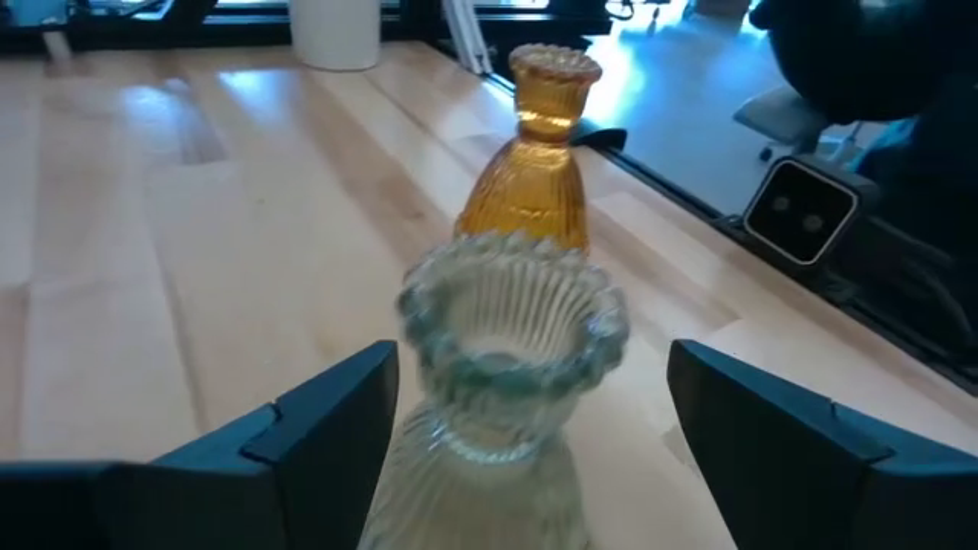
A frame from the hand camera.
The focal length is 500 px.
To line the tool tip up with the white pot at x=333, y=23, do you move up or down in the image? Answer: Up
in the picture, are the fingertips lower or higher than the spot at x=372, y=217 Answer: Lower
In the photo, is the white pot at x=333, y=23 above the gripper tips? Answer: Yes
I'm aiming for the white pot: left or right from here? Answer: Left
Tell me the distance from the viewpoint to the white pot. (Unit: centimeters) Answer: 41.6 centimetres
